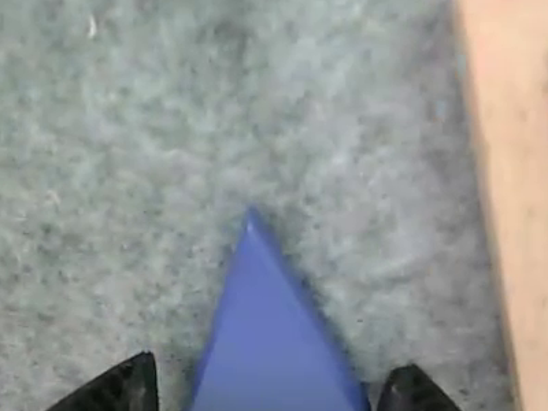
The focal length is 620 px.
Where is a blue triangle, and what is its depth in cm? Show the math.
Position in the image: (278, 392)
Opposite edges: (207, 347), (366, 397)
Span in the image = sqrt((366 - 207)**2 + (397 - 347)**2) = 167 px
Actual span ~ 3.2 cm
Depth = focal length * actual span / span in the image = 620 * 3.2 / 167 = 11.9 cm
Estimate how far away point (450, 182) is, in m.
0.097
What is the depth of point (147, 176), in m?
0.105
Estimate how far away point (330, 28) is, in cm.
8.9
